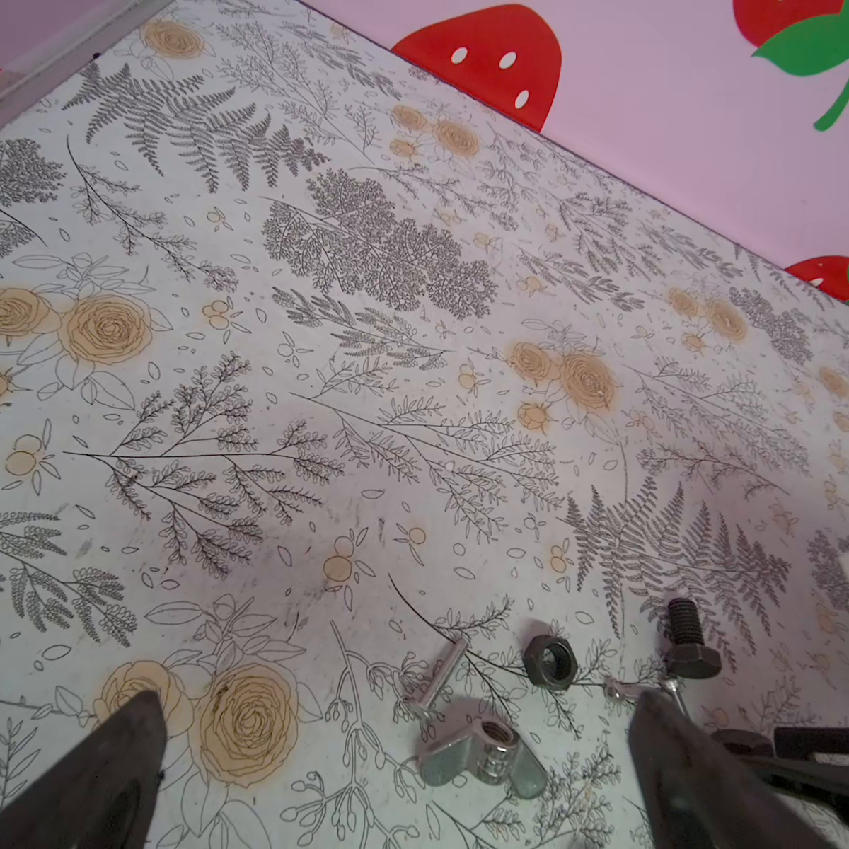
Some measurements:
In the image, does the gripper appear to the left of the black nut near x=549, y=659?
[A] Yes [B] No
A

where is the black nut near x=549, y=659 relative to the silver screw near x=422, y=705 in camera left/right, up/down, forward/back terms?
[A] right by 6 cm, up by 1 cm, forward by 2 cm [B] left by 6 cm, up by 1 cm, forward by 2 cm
A

